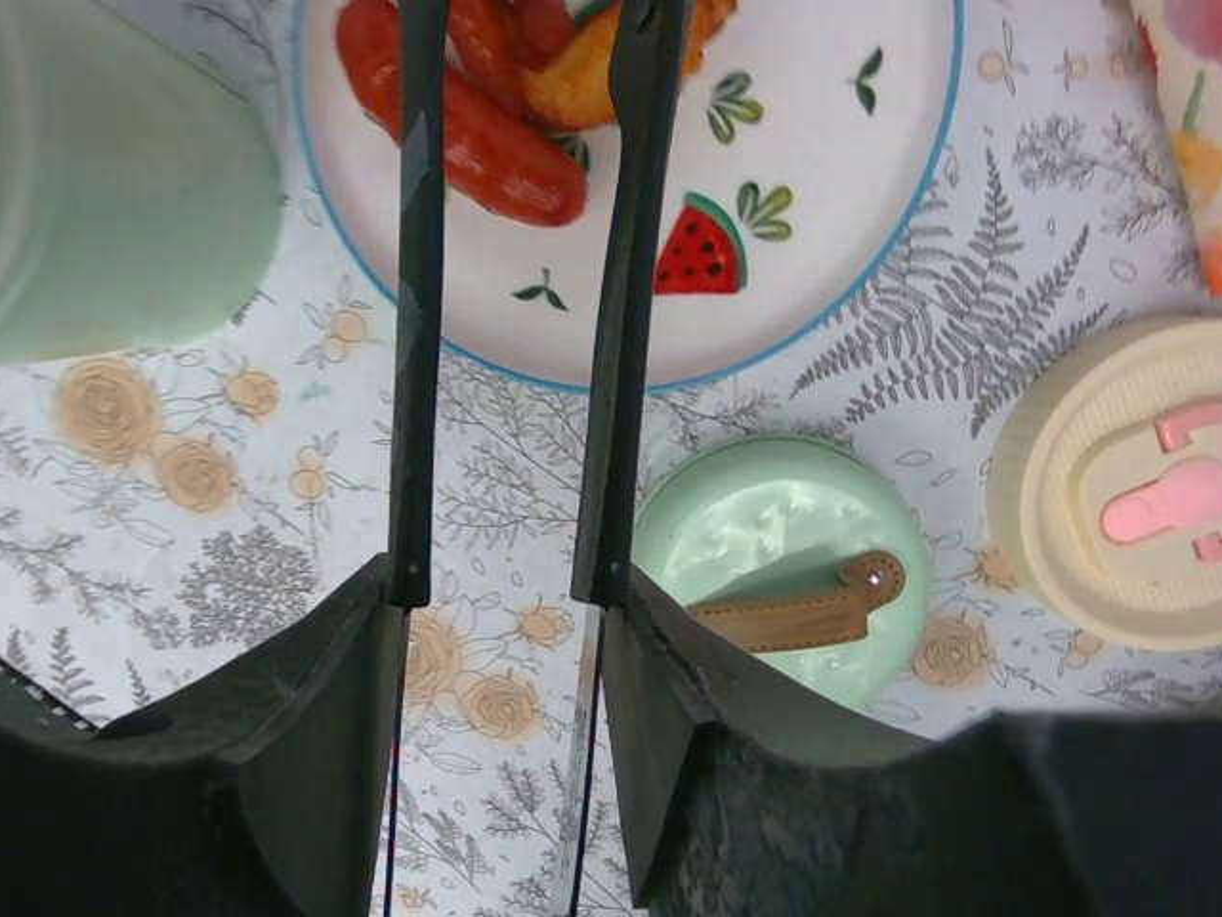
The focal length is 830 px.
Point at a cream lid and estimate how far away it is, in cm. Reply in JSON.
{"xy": [1148, 507], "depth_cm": 27.7}
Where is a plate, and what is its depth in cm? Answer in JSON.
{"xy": [799, 180], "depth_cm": 27.0}
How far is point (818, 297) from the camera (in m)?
0.270
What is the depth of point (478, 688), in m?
0.325
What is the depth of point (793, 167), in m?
0.270
